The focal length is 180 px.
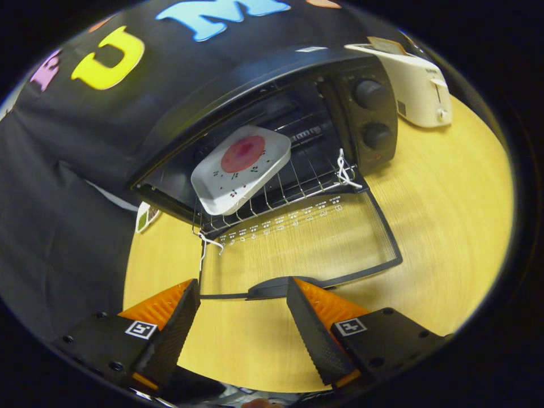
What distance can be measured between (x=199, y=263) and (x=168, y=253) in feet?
0.36

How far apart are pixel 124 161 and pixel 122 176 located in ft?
0.38

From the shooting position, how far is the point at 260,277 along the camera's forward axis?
22.2 centimetres

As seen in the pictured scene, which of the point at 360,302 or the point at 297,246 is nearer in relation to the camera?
the point at 360,302

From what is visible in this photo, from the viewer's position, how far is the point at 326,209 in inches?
9.71

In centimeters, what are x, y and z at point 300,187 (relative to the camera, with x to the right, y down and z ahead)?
(3.7, -2.4, 23.2)

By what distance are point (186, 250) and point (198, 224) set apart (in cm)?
8.6

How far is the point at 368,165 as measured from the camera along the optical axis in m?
0.21

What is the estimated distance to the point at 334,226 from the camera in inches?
8.93

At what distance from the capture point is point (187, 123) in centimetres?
14.1

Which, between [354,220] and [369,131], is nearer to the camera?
[369,131]

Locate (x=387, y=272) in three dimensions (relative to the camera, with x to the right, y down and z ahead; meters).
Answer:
(0.134, 0.086, 0.159)

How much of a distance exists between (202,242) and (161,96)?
575 mm

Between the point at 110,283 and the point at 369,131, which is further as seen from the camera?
the point at 110,283

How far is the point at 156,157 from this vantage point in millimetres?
156

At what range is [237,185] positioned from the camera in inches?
10.19

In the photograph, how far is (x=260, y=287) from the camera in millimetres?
212

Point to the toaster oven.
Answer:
(274, 114)
